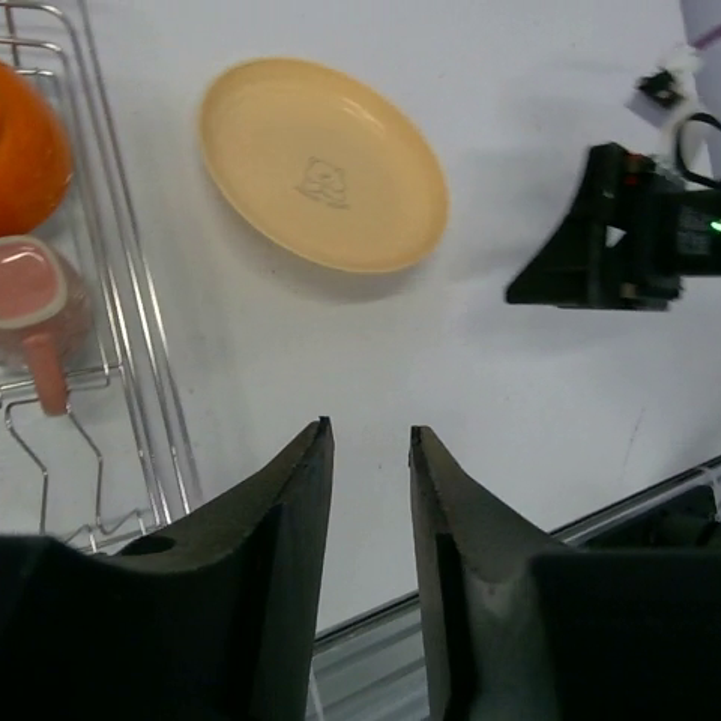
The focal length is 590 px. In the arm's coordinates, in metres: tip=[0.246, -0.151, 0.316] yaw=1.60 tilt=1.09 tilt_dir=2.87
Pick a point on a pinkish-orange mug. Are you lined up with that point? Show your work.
Pinkish-orange mug: at (20, 296)
Spot straight below the gripper: (167, 436)
Error right in the picture ~ -0.090 m
Error up in the picture ~ 0.065 m
Picture right, in the arm's axes = (cos(yaw), sin(yaw)) = (cos(1.60), sin(1.60)) = (-0.029, 1.000)
Picture up, in the arm's axes = (-sin(yaw), cos(yaw)) = (-1.000, -0.029)
Move = error right * picture right + error up * picture up = -0.090 * (-0.029, 1.000) + 0.065 * (-1.000, -0.029) = (-0.062, -0.092) m
Goal = tip + move = (0.246, -0.151) + (-0.062, -0.092) = (0.184, -0.243) m
Distance to move = sqrt((-0.062)**2 + (-0.092)**2) = 0.111 m
Lined up (within 0.02 m)? 0.111 >= 0.02, so no
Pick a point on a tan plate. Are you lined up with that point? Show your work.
Tan plate: at (313, 156)
Spot straight below the gripper: (167, 436)
Error right in the picture ~ 0.098 m
Error up in the picture ~ 0.228 m
Picture right, in the arm's axes = (cos(yaw), sin(yaw)) = (cos(1.60), sin(1.60)) = (-0.029, 1.000)
Picture up, in the arm's axes = (-sin(yaw), cos(yaw)) = (-1.000, -0.029)
Move = error right * picture right + error up * picture up = 0.098 * (-0.029, 1.000) + 0.228 * (-1.000, -0.029) = (-0.231, 0.091) m
Goal = tip + move = (0.246, -0.151) + (-0.231, 0.091) = (0.015, -0.060) m
Distance to move = sqrt((-0.231)**2 + 0.091**2) = 0.248 m
Lined up (within 0.02 m)? 0.248 >= 0.02, so no
